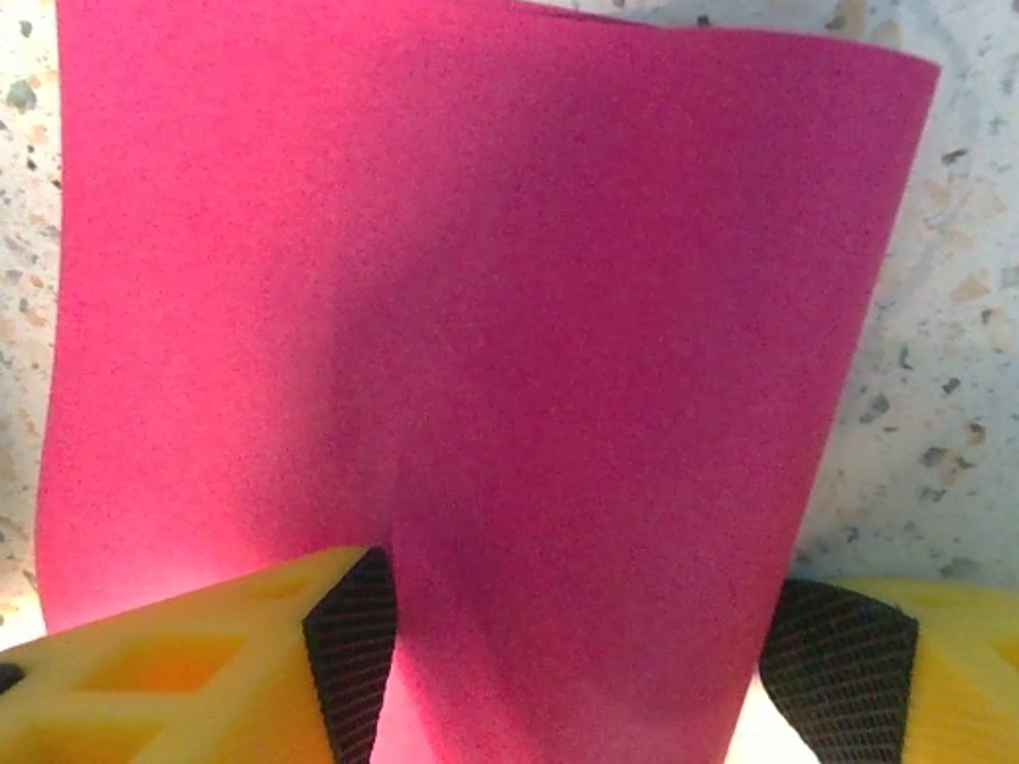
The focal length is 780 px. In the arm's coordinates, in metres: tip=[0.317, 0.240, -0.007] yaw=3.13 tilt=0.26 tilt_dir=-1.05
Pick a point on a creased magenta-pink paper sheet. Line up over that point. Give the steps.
Creased magenta-pink paper sheet: at (478, 285)
Spot straight below the gripper: (608, 585)
Error right in the image ≈ -0.012 m
Error up in the image ≈ 0.038 m
Image right, in the arm's axes = (cos(yaw), sin(yaw)) = (cos(3.13), sin(3.13)) = (-1.000, 0.012)
Image up, in the arm's axes = (-sin(yaw), cos(yaw)) = (-0.012, -1.000)
Move = error right · image right + error up · image up = -0.012 · (-1.000, 0.012) + 0.038 · (-0.012, -1.000) = (0.012, -0.038) m
Target = tip + move = (0.317, 0.240) + (0.012, -0.038) = (0.329, 0.202) m
Length of the move = √(0.012² + (-0.038)²) = 0.040 m
Lined up before the move (within 0.02 m)? 0.040 ≥ 0.02, so no
